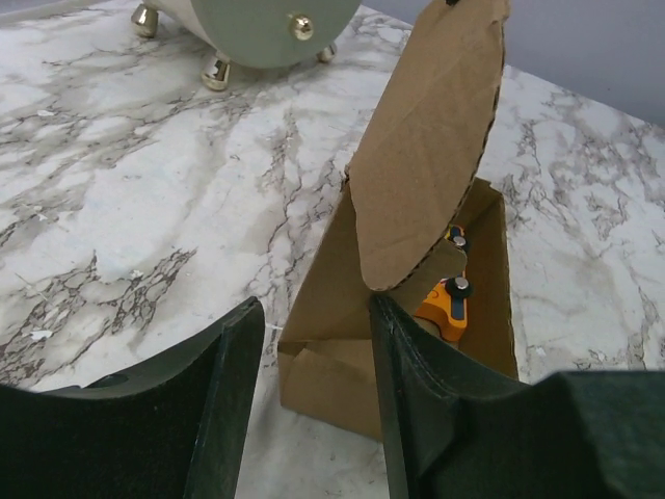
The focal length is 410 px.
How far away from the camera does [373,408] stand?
18.3cm

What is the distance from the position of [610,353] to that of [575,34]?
1.682 ft

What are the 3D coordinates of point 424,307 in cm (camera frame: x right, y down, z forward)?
(5.3, 3.1, 24.3)

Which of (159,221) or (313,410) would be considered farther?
(159,221)

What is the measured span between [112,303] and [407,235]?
0.188m

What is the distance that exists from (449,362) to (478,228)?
22.6 cm

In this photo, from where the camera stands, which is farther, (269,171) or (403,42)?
(403,42)

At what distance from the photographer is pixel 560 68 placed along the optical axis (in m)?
0.607

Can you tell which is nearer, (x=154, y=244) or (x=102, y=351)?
(x=102, y=351)

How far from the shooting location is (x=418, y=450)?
73mm

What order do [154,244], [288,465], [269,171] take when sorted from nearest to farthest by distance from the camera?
[288,465] → [154,244] → [269,171]

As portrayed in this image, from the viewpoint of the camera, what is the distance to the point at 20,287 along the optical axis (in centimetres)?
21.9

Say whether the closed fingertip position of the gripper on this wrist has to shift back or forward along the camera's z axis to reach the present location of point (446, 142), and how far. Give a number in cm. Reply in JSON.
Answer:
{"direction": "back", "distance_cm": 4.8}

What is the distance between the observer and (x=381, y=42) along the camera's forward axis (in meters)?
0.558

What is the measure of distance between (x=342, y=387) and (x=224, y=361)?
0.300 ft

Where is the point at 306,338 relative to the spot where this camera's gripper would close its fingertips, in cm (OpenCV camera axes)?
(-0.6, 1.7, 2.3)

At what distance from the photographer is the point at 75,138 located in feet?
1.002

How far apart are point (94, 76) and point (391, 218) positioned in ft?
1.231

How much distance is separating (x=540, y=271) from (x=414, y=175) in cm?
25.0

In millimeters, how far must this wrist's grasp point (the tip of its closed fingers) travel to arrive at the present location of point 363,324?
26

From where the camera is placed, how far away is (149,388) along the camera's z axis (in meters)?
0.068

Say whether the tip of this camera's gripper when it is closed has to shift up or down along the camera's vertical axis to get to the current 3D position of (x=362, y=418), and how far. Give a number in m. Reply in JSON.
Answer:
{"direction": "down", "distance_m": 0.058}

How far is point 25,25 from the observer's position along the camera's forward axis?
39.9 cm

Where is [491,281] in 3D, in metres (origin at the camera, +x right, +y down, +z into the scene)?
(0.093, 0.016, 0.242)

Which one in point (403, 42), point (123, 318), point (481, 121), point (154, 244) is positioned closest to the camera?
point (481, 121)

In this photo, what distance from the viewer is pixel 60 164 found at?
285 mm

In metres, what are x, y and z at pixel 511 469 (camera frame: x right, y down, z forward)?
(0.019, 0.023, 0.043)
